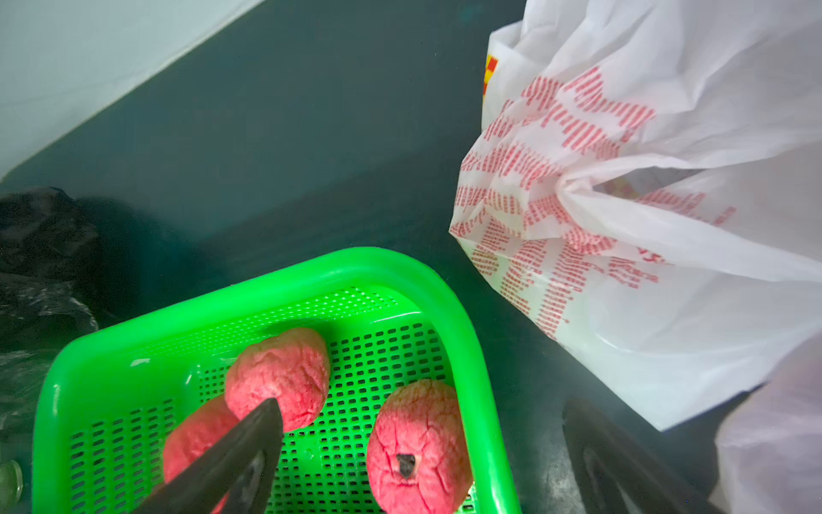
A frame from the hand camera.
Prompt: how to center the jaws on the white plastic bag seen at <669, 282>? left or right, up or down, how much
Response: The offset is 122 mm right and 16 mm up.

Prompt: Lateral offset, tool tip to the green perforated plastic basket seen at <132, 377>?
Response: 255 mm left, approximately.

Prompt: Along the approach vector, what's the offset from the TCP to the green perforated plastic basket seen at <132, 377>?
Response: Around 124 mm to go.

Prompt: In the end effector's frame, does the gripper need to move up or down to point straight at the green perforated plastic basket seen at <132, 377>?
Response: To aim directly at the green perforated plastic basket seen at <132, 377>, the end effector must shift, in its own frame, down.

